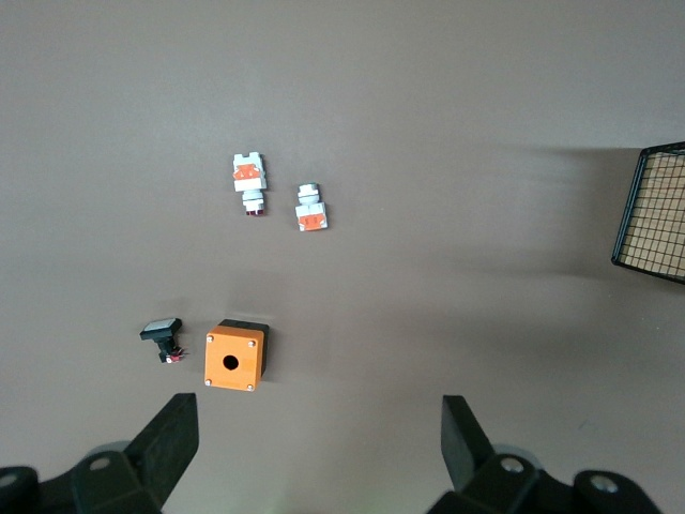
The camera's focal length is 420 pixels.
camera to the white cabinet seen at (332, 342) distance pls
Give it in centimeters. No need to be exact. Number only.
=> no white cabinet visible
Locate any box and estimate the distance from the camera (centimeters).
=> (234, 357), 57cm
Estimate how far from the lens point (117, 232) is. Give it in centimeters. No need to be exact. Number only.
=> 61
